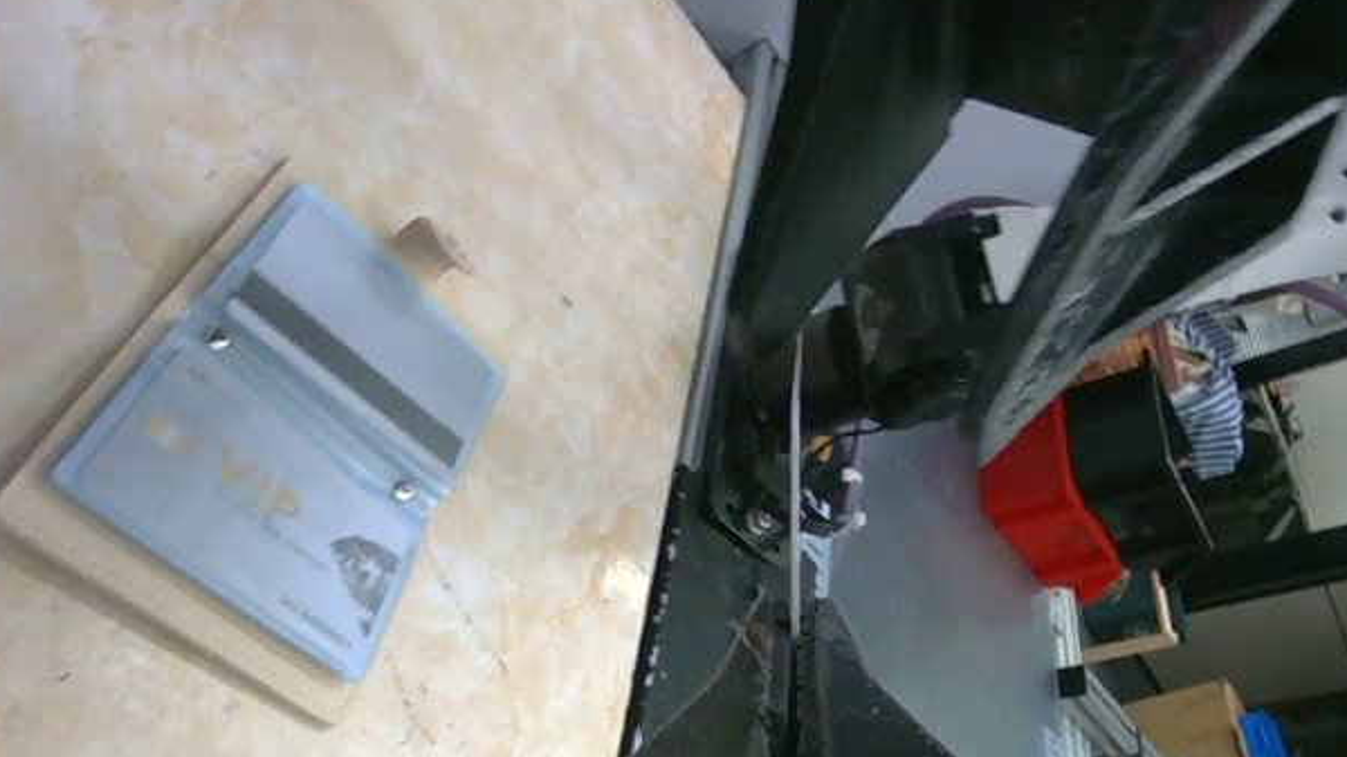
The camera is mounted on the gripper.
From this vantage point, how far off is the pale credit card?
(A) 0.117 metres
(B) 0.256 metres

B

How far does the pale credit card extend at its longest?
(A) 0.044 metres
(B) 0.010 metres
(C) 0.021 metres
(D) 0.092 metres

D

